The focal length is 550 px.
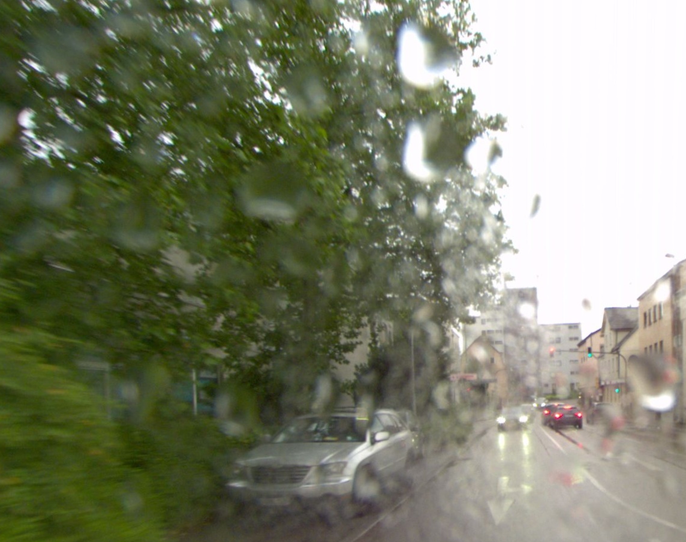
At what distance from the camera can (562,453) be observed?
1598cm

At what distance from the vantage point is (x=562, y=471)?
12.0m

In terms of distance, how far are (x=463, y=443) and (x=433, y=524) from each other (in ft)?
47.4

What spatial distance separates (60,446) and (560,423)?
29.8 m

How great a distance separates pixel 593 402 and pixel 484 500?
6449cm

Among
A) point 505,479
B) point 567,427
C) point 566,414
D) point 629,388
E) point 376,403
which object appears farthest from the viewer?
point 629,388

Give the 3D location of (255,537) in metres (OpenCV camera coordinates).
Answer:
(-1.24, 3.72, 7.85)

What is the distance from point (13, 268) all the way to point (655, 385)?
33261mm

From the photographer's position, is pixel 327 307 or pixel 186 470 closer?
pixel 186 470

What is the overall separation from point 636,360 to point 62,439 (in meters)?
42.0

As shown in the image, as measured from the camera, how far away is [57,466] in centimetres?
370

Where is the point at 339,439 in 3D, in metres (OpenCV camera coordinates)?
(-0.08, 3.24, 10.92)

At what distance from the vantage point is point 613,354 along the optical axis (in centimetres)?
4931

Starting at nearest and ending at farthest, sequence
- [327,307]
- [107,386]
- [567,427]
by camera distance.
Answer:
[107,386], [327,307], [567,427]

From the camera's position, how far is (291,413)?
16254 mm

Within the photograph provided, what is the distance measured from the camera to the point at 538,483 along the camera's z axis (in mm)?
10419

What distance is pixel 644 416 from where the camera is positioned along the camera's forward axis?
36.7 meters

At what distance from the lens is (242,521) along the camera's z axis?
8.03 metres

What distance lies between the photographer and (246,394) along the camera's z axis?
16161 millimetres

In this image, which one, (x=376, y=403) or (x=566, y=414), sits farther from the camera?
(x=566, y=414)

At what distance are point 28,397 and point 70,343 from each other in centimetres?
306

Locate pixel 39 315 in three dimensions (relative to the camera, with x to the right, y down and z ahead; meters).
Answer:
(-2.72, 0.51, 6.40)

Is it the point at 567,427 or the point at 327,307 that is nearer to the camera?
the point at 327,307
